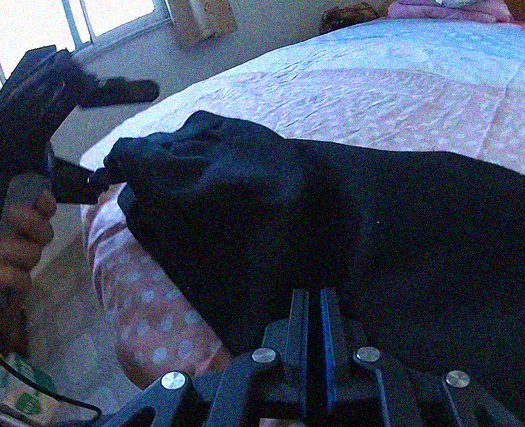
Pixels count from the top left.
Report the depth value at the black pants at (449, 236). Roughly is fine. 10 centimetres
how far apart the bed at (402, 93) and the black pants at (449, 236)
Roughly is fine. 26 centimetres
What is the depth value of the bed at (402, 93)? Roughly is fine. 29 centimetres
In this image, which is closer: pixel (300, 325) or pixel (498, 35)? Pixel (300, 325)
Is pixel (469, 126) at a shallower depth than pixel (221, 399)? No
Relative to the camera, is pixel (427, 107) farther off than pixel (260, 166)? Yes
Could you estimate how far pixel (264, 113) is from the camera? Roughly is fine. 35 centimetres
